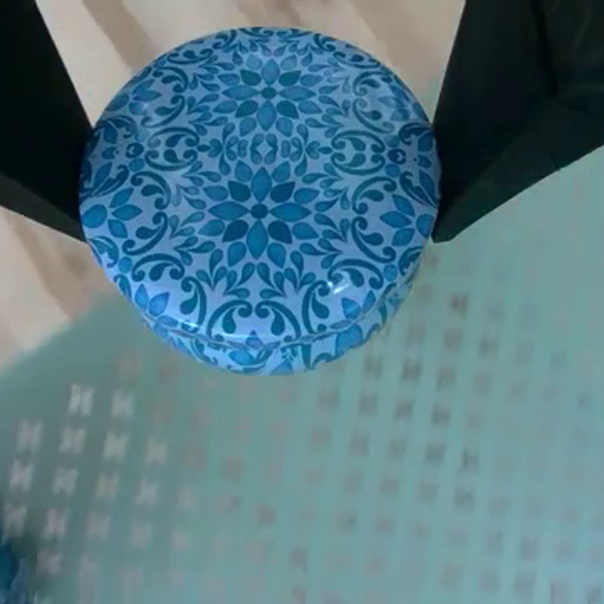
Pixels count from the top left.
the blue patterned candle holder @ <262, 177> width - 6.2 centimeters
